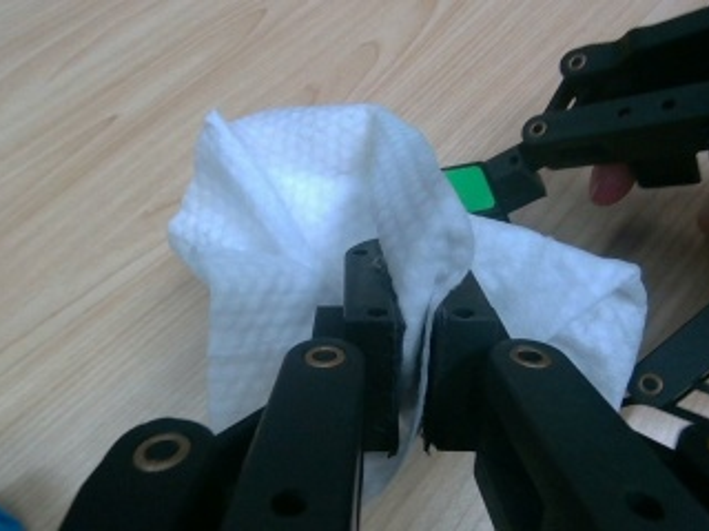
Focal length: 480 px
The white wipe located at <329, 211> lies at roughly 12 centimetres from the camera.
Weighing point <171, 299> against point <45, 129> for camera distance, the nearer is point <171, 299>.
The distance from the camera to point <264, 211> comes out to 12 centimetres.
Point <382, 282> appears at a camera distance of 9 centimetres.
Taking depth into account, point <45, 129> and the white wipe located at <329, 211> are 18 centimetres apart.
The distance from the camera to point <672, 257> is 18 centimetres.
Point <612, 335> sits 9 centimetres from the camera.
